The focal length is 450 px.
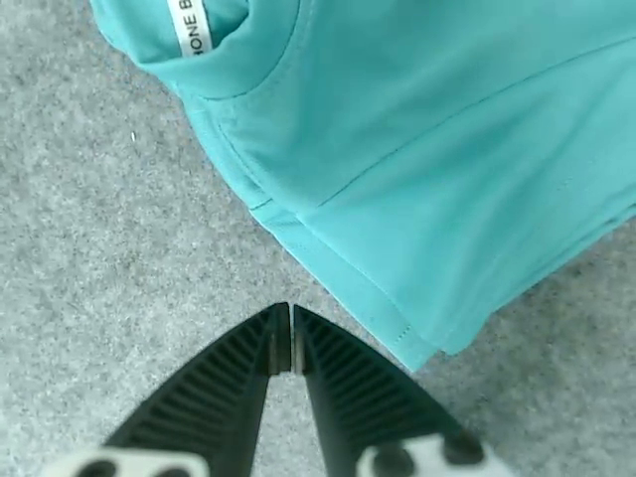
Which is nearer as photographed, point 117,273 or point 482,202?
point 482,202

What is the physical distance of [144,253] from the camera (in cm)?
17.3

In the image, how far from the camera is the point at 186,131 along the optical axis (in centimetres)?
15.9

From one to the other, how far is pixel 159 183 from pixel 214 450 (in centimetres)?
11.0

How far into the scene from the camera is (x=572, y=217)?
0.15 m

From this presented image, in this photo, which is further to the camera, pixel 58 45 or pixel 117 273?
pixel 117 273

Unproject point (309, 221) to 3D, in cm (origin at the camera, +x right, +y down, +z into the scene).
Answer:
(-0.3, -0.6, 14.6)

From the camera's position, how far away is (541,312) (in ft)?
0.59

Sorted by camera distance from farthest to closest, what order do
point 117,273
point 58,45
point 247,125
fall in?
point 117,273 > point 58,45 > point 247,125

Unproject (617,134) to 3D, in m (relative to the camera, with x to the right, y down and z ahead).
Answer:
(0.095, -0.033, 0.142)

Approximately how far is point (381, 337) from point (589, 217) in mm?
80

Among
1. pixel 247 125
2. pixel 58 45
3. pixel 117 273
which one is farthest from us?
pixel 117 273

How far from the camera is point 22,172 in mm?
169

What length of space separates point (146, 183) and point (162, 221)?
0.01 m

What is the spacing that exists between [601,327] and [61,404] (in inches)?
8.99

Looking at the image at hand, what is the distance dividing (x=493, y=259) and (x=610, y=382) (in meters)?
0.09

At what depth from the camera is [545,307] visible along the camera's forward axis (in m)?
0.18

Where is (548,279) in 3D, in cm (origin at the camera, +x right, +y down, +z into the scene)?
(9.0, 1.5, 17.5)

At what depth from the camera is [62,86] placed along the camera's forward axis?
15.6 cm

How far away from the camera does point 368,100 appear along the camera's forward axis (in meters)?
0.14

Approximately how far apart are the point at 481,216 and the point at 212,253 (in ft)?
0.32

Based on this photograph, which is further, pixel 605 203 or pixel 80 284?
pixel 80 284

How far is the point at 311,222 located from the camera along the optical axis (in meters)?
0.15
